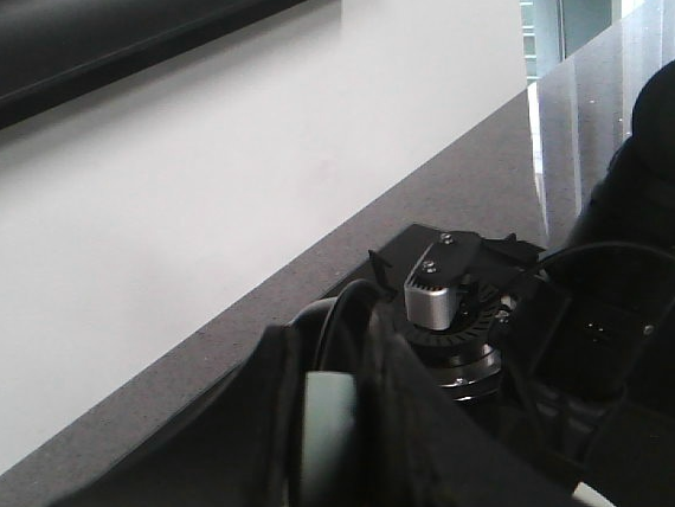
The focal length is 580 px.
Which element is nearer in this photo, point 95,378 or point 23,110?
point 23,110

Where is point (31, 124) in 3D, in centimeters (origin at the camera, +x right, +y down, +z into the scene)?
(-27.1, -11.4, 51.6)

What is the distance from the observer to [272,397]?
0.09 m

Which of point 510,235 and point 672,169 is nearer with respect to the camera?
point 672,169

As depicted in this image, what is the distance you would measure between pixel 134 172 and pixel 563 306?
45.7cm

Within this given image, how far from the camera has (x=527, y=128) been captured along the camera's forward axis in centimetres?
93.9

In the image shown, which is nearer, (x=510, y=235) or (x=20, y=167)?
(x=20, y=167)

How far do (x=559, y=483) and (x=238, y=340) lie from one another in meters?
0.42

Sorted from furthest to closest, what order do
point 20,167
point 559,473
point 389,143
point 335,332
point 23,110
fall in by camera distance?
point 389,143 → point 20,167 → point 23,110 → point 559,473 → point 335,332

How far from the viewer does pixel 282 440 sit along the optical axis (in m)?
0.09

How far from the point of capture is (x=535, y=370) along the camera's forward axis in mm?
296

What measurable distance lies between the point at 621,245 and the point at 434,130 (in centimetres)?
68.7

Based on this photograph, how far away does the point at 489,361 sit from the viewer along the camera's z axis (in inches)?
20.48

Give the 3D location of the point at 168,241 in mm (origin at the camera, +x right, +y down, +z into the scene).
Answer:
(-186, -14, 643)

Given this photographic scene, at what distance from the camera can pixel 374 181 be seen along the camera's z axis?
0.86 metres

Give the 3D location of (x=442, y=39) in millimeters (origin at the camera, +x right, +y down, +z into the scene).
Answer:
(159, -324, 874)

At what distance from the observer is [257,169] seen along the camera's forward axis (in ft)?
2.30

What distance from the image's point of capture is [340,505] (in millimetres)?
101

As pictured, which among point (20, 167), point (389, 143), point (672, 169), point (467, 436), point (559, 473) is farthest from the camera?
point (389, 143)

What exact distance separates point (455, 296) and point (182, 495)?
9.30 inches

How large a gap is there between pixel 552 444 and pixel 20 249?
0.47 meters

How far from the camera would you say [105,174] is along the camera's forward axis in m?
0.57

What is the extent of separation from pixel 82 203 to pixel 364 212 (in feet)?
1.31
